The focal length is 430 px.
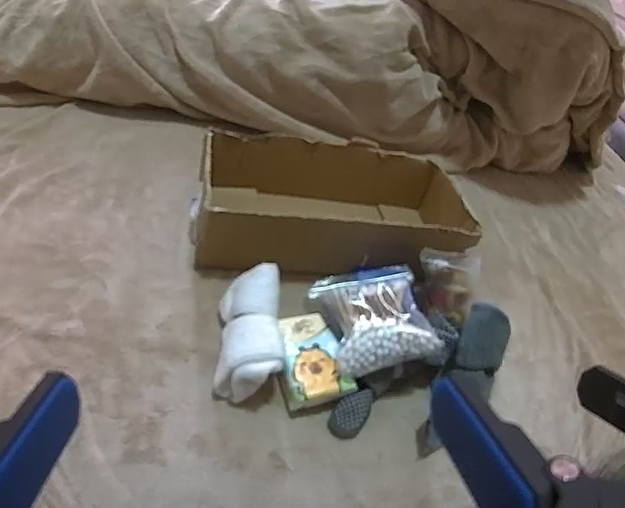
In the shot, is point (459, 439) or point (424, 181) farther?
point (424, 181)

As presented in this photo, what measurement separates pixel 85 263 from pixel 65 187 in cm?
11.8

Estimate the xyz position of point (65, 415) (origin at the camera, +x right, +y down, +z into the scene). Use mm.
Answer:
(-65, 44, 93)

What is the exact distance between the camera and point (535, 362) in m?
0.373

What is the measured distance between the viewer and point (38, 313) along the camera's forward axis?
0.894 feet

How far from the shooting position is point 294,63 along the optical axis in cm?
49.1

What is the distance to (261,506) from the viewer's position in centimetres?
23.6

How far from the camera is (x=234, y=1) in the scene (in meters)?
0.491

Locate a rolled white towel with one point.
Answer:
(249, 342)

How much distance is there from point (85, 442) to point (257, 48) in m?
0.465

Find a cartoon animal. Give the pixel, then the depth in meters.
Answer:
(314, 366), 0.282 meters

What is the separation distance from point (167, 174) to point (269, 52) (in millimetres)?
204

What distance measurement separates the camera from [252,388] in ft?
0.868

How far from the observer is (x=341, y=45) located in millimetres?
487

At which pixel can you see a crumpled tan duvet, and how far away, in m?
[270, 42], 0.484 m

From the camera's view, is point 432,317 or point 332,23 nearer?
point 432,317

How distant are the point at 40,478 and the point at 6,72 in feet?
1.984

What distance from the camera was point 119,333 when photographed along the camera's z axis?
28.3 cm

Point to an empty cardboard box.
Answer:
(325, 208)

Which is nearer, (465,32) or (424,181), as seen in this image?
(424,181)

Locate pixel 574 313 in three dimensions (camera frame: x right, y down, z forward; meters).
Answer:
(0.325, 0.069, 0.444)
